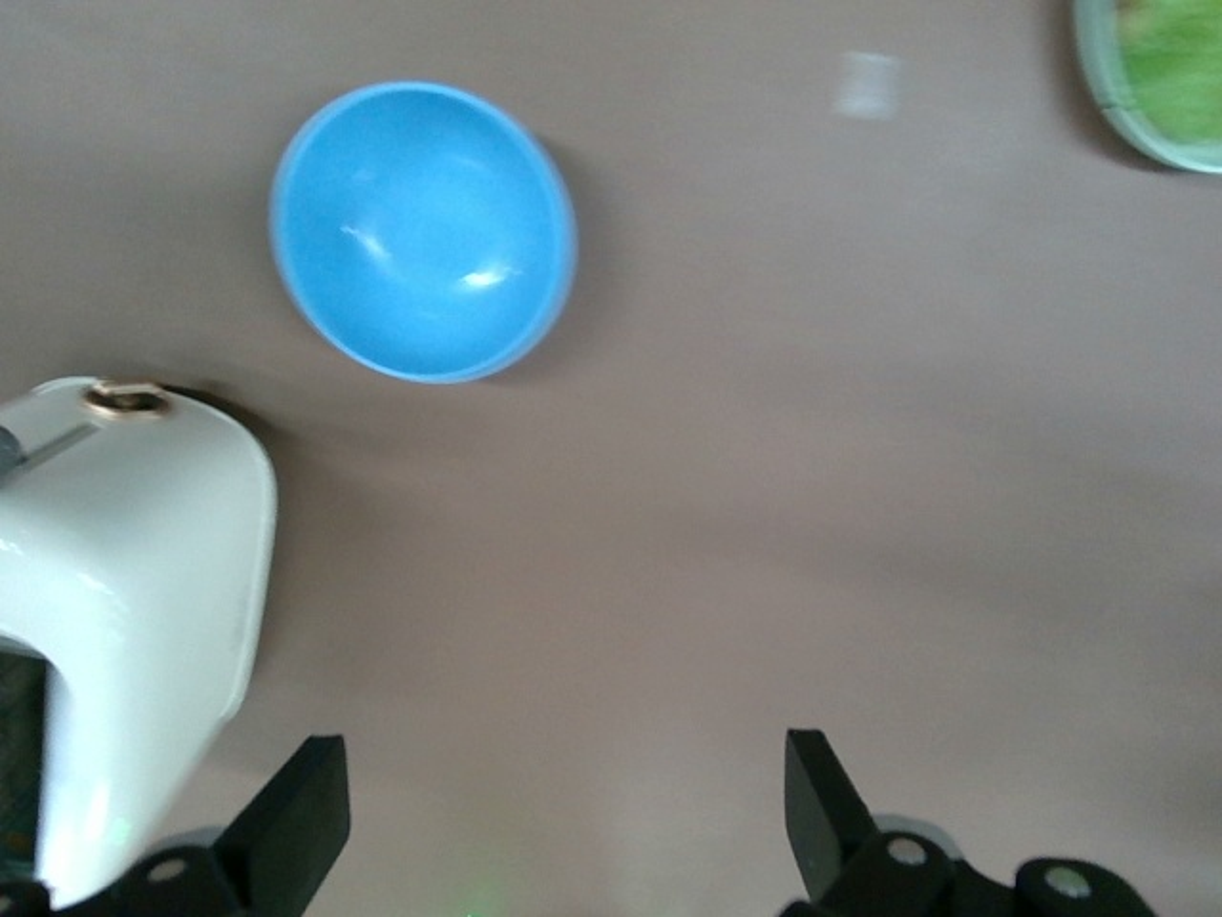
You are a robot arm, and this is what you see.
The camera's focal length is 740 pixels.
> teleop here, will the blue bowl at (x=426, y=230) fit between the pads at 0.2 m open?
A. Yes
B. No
A
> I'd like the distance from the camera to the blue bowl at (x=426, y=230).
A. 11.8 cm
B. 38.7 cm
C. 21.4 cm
B
